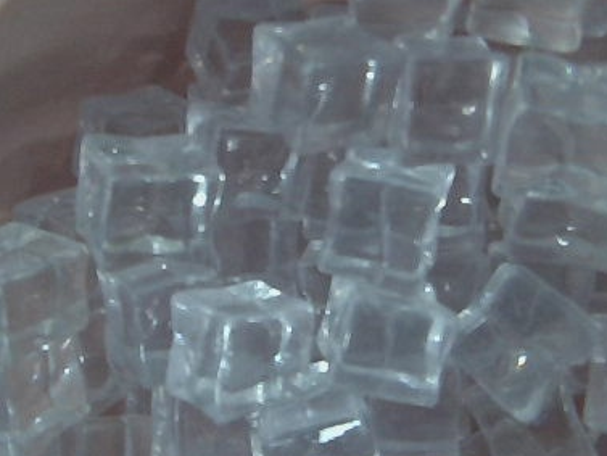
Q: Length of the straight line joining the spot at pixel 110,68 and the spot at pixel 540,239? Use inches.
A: Approx. 3.8 in.
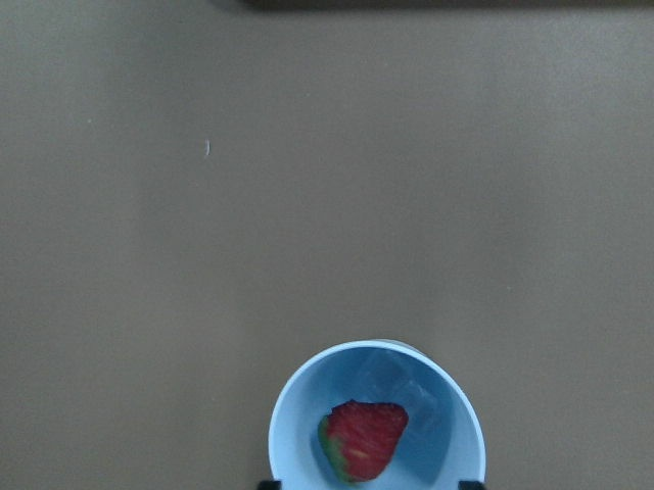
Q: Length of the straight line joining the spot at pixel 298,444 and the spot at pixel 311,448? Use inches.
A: Approx. 0.4 in.
